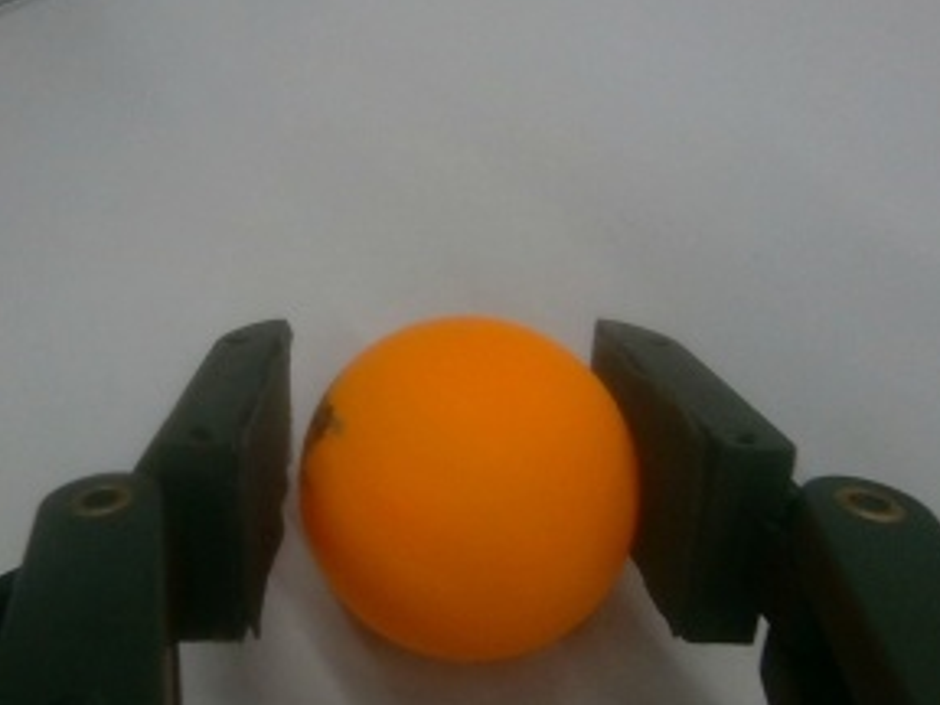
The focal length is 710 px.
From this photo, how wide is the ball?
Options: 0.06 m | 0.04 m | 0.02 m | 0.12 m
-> 0.04 m
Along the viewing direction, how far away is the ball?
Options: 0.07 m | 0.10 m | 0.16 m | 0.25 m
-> 0.07 m
